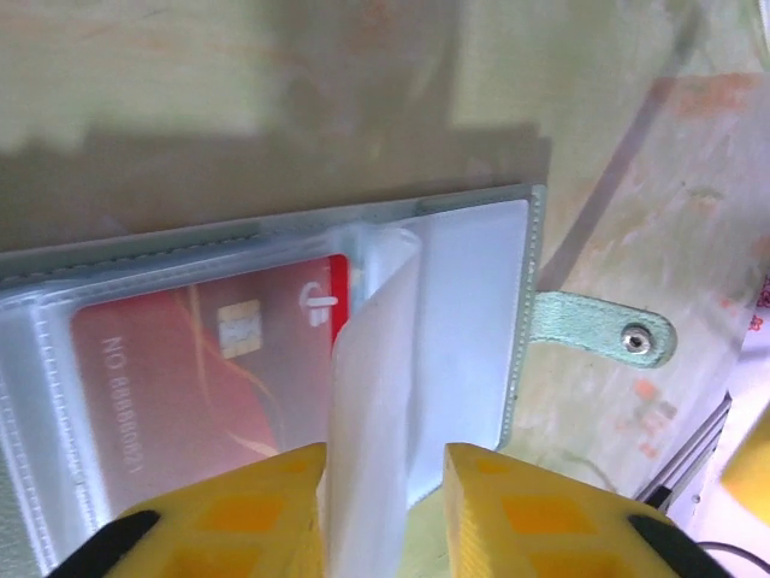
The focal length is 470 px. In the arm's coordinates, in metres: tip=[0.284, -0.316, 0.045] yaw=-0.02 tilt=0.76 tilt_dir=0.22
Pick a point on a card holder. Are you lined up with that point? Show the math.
Card holder: at (418, 376)
Spot straight below the gripper: (331, 395)
Offset right in the image ≈ 0.031 m
Offset up in the image ≈ -0.008 m, ignoring height (the point only appears above the landing spot because of the viewpoint)
Image right, in the arm's axes = (cos(yaw), sin(yaw)) = (cos(-0.02), sin(-0.02)) = (1.000, -0.020)
Image up, in the arm's axes = (-sin(yaw), cos(yaw)) = (0.020, 1.000)
Move = offset right * image right + offset up * image up = 0.031 * (1.000, -0.020) + (-0.008) * (0.020, 1.000) = (0.031, -0.009) m
Target = tip + move = (0.284, -0.316) + (0.031, -0.009) = (0.315, -0.325) m
Distance to move = sqrt(0.031^2 + (-0.009)^2) = 0.032 m
Lined up (within 0.02 m)? 0.032 >= 0.02, so no
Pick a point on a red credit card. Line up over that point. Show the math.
Red credit card: at (207, 376)
Spot straight below the gripper: (331, 395)
Offset right in the image ≈ -0.027 m
Offset up in the image ≈ 0.014 m
Image right, in the arm's axes = (cos(yaw), sin(yaw)) = (cos(-0.02), sin(-0.02)) = (1.000, -0.020)
Image up, in the arm's axes = (-sin(yaw), cos(yaw)) = (0.020, 1.000)
Move = offset right * image right + offset up * image up = -0.027 * (1.000, -0.020) + 0.014 * (0.020, 1.000) = (-0.027, 0.015) m
Target = tip + move = (0.284, -0.316) + (-0.027, 0.015) = (0.257, -0.301) m
Distance to move = sqrt((-0.027)^2 + 0.015^2) = 0.031 m
Lined up already (within 0.02 m)? 0.031 >= 0.02, so no
